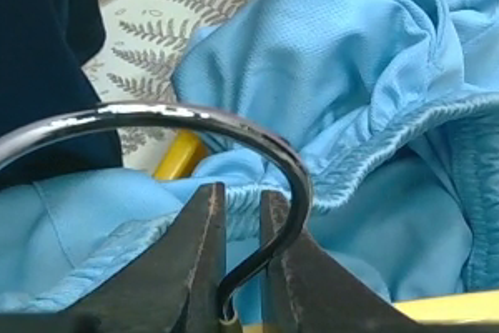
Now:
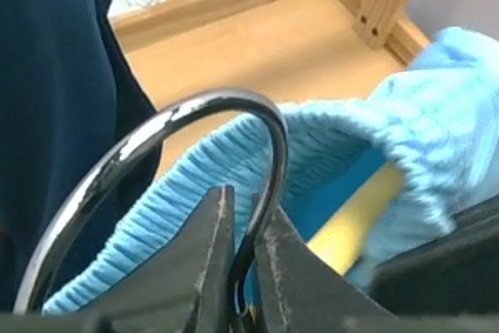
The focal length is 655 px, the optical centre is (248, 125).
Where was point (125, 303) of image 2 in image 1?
on the gripper
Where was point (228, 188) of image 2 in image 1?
moved
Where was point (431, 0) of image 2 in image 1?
out of view
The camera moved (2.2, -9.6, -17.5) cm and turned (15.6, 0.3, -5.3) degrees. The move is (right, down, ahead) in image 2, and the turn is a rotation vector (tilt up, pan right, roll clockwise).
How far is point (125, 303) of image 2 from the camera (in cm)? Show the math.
Match in image 1: it moves with the camera, so can't triangulate
Estimated depth: about 8.2 cm
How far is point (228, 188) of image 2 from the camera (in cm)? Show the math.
Match in image 1: it moved, so can't triangulate
Estimated depth: about 14.4 cm
